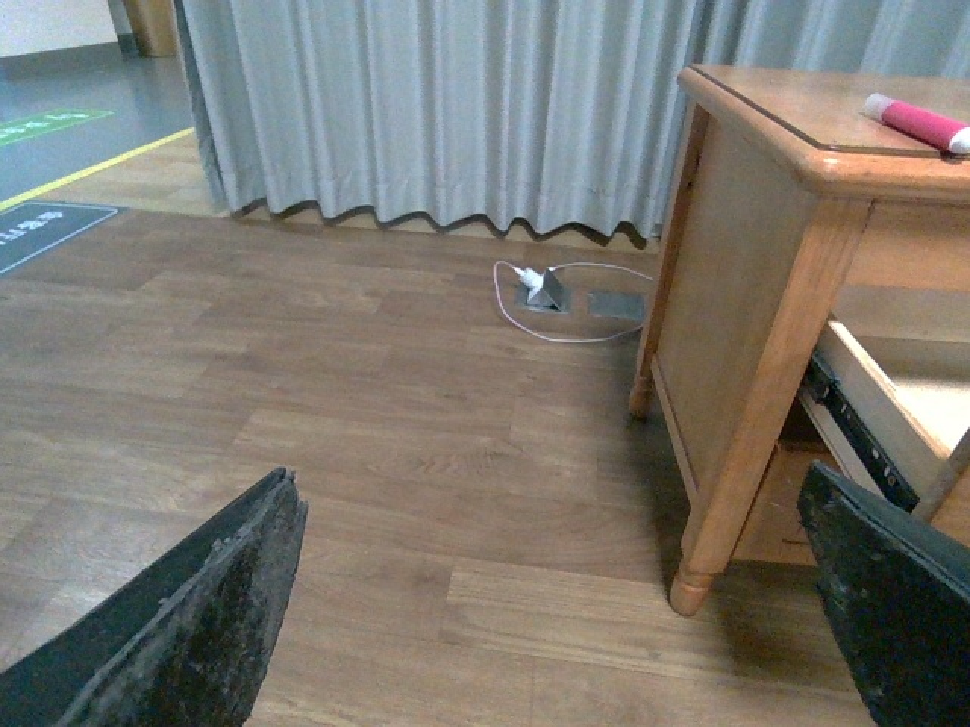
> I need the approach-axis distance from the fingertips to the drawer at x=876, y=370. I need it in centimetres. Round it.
27 centimetres
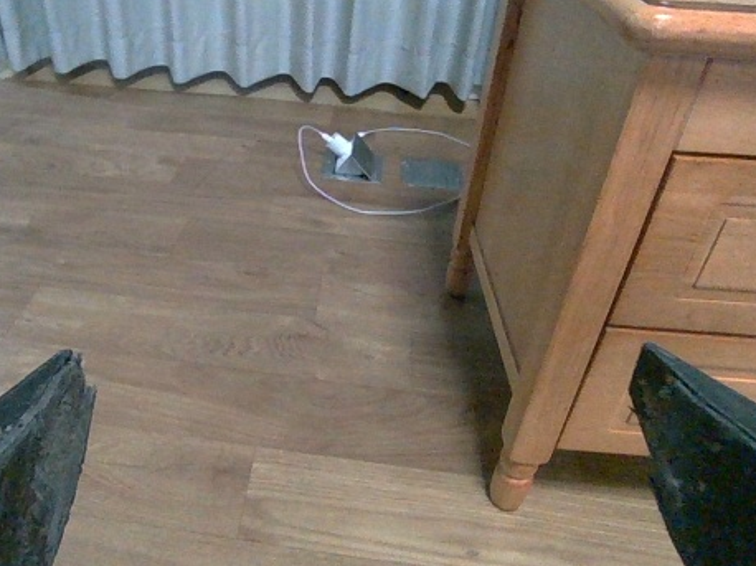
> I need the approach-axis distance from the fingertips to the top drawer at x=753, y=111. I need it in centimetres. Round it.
32 centimetres
